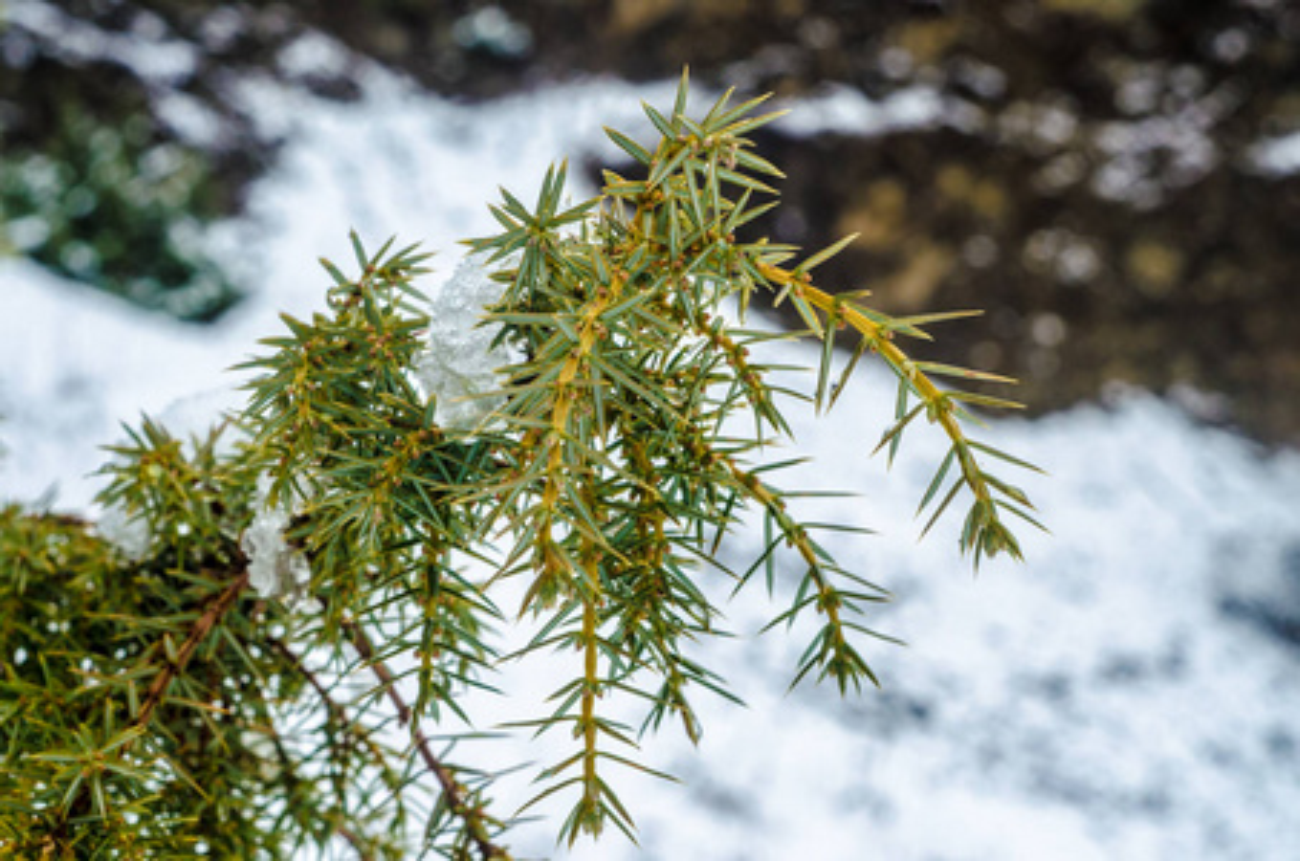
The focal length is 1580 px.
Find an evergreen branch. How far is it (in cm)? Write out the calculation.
Location: (925, 391)
Opposite edges: (761, 262), (1020, 558)
Size in the image = sqrt((1020 - 761)**2 + (558 - 262)**2) = 393 px
Real size ~ 6.2 cm
Depth = focal length * real size / size in the image = 1580 * 6.2 / 393 = 24.9 cm
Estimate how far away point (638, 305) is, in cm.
25.1
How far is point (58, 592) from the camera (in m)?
0.35
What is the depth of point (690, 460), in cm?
27.6
